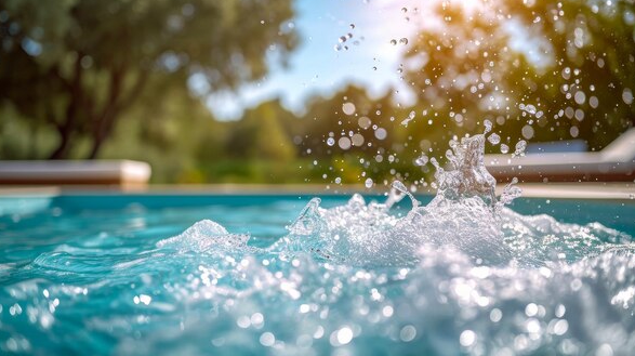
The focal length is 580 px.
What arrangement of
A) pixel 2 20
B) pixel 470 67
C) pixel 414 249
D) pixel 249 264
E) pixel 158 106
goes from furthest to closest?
pixel 158 106, pixel 2 20, pixel 470 67, pixel 414 249, pixel 249 264

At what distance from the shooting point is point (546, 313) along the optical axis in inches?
76.1

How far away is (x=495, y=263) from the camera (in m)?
2.72

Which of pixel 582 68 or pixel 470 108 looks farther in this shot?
pixel 470 108

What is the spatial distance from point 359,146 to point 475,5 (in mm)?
13637

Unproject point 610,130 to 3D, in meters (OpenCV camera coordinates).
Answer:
(6.18, -1.00, 12.31)

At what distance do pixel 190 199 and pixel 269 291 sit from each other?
667 cm

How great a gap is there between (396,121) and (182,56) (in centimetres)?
1143

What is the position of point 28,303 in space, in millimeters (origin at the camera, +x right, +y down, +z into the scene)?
(-1044, 454, 2089)

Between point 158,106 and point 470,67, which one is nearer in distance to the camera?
point 470,67

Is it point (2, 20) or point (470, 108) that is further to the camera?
point (470, 108)

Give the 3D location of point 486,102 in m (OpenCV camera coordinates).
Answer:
(4.67, -2.10, 16.14)

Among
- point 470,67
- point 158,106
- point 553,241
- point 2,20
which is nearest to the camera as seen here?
point 553,241

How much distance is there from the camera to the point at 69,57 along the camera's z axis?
1385cm

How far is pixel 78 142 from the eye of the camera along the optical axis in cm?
1667

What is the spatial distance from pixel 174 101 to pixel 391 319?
51.3ft

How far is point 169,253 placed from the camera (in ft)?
10.1

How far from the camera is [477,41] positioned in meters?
10.1

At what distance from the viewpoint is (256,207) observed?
8.19 metres

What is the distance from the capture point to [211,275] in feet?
7.87

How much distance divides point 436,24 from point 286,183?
24.7 feet

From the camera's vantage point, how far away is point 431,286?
2.05 m

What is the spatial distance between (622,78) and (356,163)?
592cm
